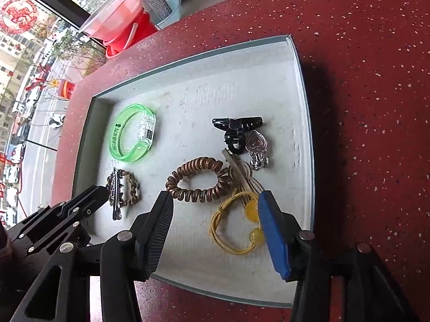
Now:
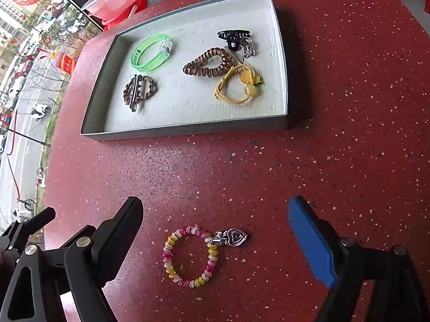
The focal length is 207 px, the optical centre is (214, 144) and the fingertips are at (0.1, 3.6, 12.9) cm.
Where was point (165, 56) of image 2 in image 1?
[147, 144]
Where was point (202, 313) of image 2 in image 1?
out of view
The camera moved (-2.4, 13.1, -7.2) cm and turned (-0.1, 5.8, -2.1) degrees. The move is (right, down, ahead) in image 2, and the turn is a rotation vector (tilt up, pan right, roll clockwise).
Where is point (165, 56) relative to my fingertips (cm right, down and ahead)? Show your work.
Match in image 1: (147, 144)
Lens distortion: too large to triangulate
Depth by eye ≈ 29.0 cm
Right of the camera ≈ -7.5 cm
Down from the camera ≈ -13.5 cm
From the fingertips = (right, down, depth) - fingertips = (-7.5, -13.5, 29.0) - (0.1, 3.6, 12.9) = (-7.6, -17.1, 16.1) cm
If I closed now, would that point be between the fingertips? no
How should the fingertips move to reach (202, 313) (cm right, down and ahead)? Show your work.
Match in image 1: out of view, so can't triangulate
Depth by eye ≈ 17.2 cm
Right of the camera ≈ -1.4 cm
Down from the camera ≈ 18.8 cm
From the fingertips = (right, down, depth) - fingertips = (-1.4, 18.8, 17.2) - (0.1, 3.6, 12.9) = (-1.5, 15.2, 4.3) cm
If I closed now, would that point be between the fingertips? no
